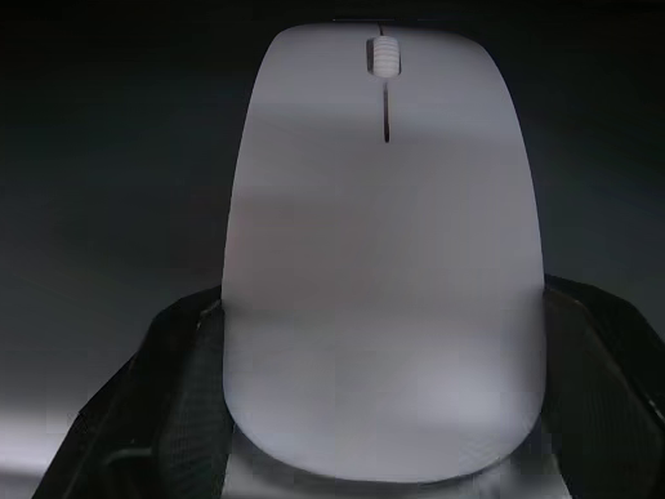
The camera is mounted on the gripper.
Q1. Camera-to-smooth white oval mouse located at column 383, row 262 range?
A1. 0.087 metres

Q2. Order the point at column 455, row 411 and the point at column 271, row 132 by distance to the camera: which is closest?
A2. the point at column 455, row 411

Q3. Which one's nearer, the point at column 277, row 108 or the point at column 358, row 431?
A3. the point at column 358, row 431

